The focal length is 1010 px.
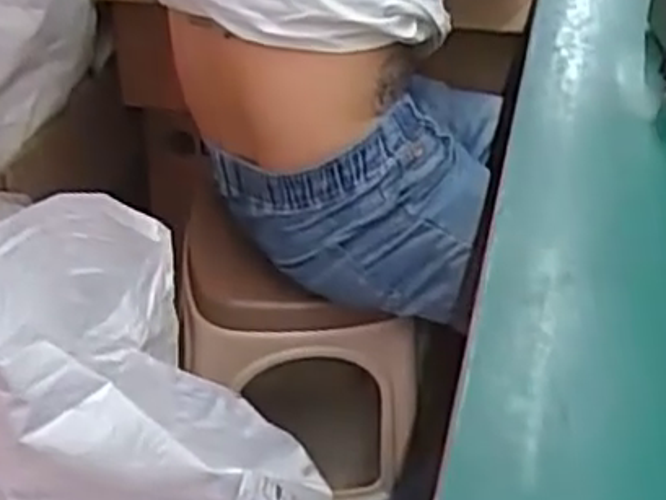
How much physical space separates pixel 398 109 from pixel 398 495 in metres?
0.473

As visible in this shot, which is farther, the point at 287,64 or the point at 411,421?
the point at 411,421

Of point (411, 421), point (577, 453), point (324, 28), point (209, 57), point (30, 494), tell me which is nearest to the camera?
point (577, 453)

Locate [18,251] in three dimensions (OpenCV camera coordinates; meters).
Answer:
(-0.302, 0.001, 0.986)

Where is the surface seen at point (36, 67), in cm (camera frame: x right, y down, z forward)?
(-40.3, -24.8, 137.6)

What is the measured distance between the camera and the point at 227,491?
0.879 metres

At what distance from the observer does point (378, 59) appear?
1.013 m

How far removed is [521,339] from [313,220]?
0.422 metres

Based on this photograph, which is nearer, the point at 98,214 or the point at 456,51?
the point at 98,214

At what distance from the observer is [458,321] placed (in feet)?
3.718

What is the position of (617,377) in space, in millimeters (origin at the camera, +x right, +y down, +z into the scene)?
(201, 89, 716)

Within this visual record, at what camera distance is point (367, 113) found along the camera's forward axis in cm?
103.9

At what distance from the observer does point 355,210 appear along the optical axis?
3.459ft

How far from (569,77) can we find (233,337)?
47.8 centimetres

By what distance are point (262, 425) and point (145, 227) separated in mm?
266

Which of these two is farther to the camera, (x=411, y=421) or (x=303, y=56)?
(x=411, y=421)

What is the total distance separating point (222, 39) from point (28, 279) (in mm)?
308

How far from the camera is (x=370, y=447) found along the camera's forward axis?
5.031 feet

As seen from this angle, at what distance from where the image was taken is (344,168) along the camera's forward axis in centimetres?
103.4

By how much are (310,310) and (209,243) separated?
19.19 inches

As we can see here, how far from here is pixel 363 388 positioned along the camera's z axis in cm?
159.0

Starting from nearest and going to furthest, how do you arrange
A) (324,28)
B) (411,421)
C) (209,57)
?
(324,28) → (209,57) → (411,421)

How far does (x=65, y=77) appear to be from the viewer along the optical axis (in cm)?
141.7
